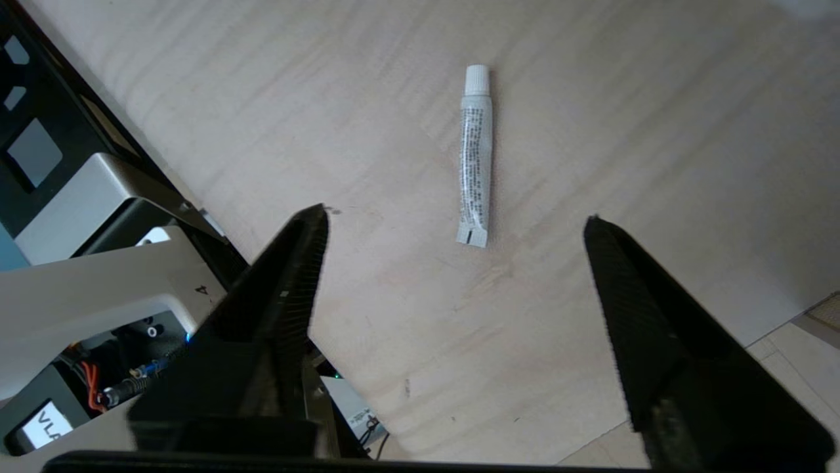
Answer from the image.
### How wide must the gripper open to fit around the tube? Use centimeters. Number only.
1.4

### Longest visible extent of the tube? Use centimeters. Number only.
7.5

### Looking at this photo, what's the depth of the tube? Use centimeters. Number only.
17.6

